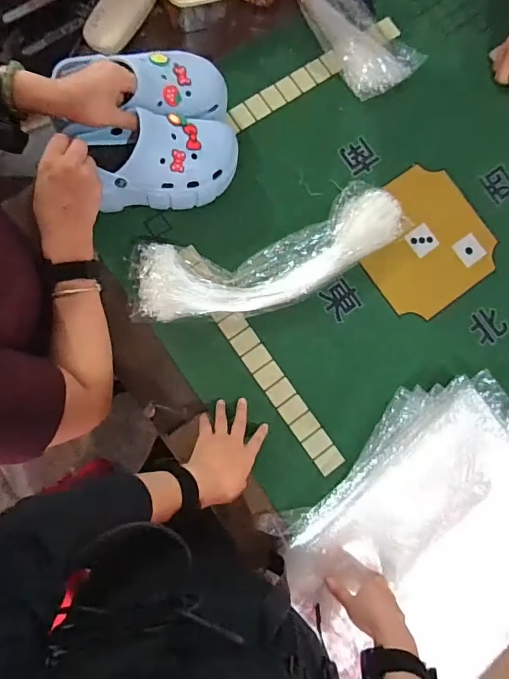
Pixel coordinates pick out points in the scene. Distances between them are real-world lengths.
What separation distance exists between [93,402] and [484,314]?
1.933 feet

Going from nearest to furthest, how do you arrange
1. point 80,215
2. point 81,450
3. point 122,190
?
point 80,215 → point 122,190 → point 81,450

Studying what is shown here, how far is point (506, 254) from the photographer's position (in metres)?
0.743

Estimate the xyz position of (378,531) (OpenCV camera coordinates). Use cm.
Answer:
(17.4, 26.9, 60.9)

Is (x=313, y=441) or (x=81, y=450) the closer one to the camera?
(x=313, y=441)

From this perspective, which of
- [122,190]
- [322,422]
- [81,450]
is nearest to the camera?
[122,190]

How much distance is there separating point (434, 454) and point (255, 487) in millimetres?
258

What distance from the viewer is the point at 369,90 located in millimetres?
697

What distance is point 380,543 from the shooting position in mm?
608

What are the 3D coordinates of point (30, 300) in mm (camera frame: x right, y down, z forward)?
(-257, -45, 502)

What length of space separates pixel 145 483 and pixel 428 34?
0.810m

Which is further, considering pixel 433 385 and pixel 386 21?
pixel 386 21

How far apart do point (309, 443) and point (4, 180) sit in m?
0.598

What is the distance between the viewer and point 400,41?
0.720 m

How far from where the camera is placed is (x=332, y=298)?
672mm

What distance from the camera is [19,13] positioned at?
644mm

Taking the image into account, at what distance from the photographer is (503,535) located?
63.1 centimetres

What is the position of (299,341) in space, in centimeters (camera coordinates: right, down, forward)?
(7.3, 0.3, 70.2)

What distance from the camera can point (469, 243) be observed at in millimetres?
696

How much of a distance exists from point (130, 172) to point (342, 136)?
1.139ft

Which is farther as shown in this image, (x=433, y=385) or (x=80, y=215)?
(x=433, y=385)

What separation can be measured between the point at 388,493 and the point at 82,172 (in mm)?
579

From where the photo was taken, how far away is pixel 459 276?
2.262 ft
